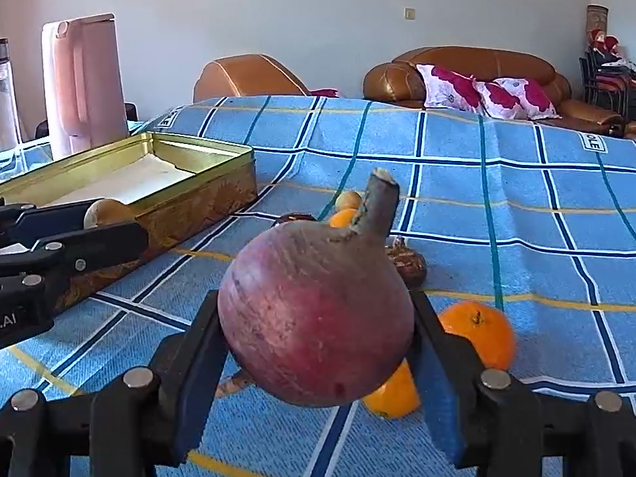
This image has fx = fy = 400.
- If this photo were rotated a full 360 degrees, would the pink kettle end up to the right or left of the large purple-red round fruit located at [314, 305]?
- Left.
- Imagine a barrier running down the left edge of the frame. Which would be nearer to it sideways, the large purple-red round fruit located at [314, 305] or the pink kettle?
- The pink kettle.
- Would a depth camera at this viewpoint give the large purple-red round fruit located at [314, 305] a greater depth reading than the pink kettle?
- No.
- Which is nearer to bumping into the top border of the picture: the large purple-red round fruit located at [314, 305] or the pink kettle?
- The pink kettle.
